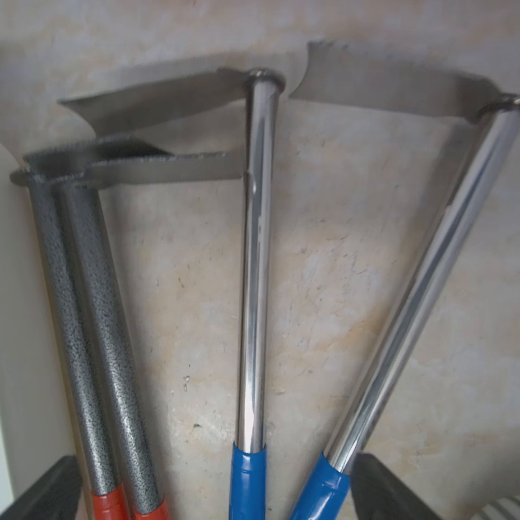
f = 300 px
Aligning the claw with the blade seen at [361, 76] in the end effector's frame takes 85 mm to the right and 111 mm up.
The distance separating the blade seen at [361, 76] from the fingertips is 211 mm.
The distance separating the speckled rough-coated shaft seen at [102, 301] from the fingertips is 154 mm.
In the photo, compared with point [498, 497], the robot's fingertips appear higher.
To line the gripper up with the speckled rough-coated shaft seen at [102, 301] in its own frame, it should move 85 mm to the left and 21 mm down.
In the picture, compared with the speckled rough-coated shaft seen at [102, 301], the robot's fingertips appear lower.
